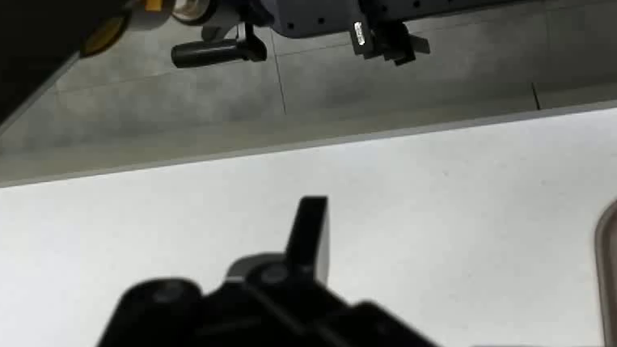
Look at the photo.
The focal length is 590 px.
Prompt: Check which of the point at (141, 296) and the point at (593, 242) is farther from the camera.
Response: point at (593, 242)

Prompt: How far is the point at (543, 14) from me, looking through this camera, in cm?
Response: 119.7

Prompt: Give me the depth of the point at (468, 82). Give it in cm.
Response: 127.9

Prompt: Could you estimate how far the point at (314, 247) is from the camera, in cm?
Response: 12.9

